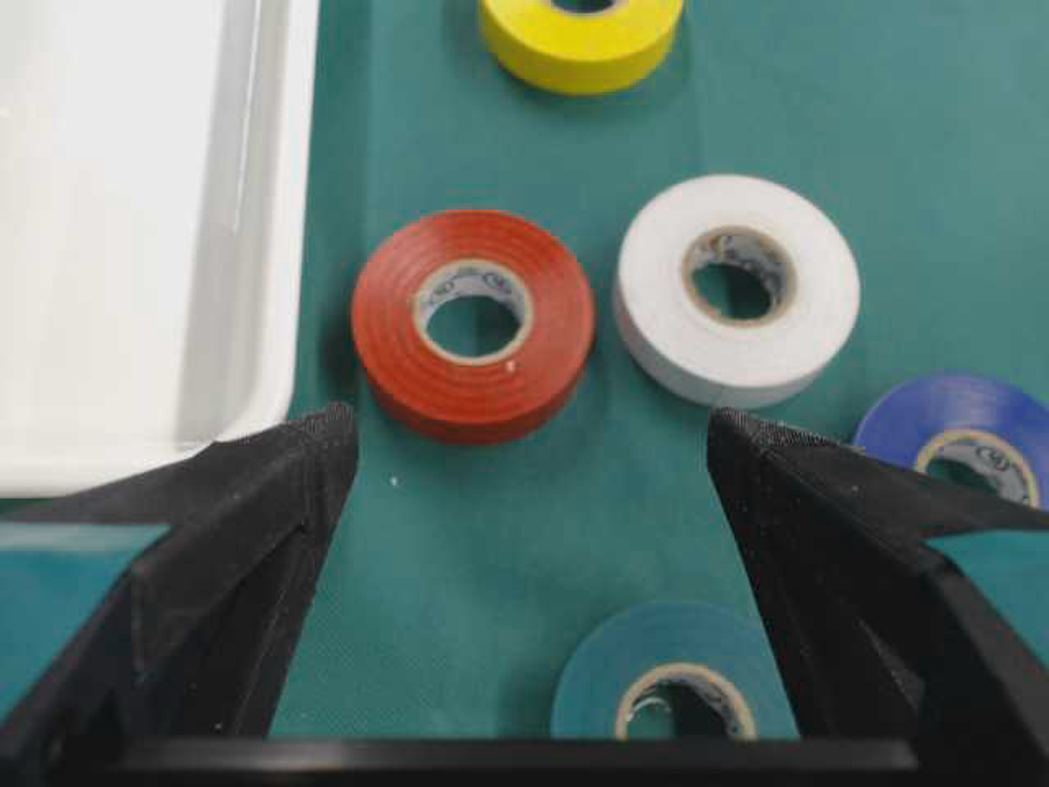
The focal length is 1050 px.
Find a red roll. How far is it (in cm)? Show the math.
Location: (395, 351)
Edge pixels: (353, 327), (594, 327)
Size in the image = 594 − 353 = 241 px
Actual size ≈ 7.4 cm
Depth = focal length × actual size / size in the image = 1050 × 7.4 / 241 = 32.2 cm
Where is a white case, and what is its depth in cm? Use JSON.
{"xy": [133, 246], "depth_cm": 34.4}
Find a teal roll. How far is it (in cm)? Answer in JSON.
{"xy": [599, 673], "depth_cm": 28.9}
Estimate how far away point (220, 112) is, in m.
0.368
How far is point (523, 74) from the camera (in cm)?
38.3
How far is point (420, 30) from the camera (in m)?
0.395
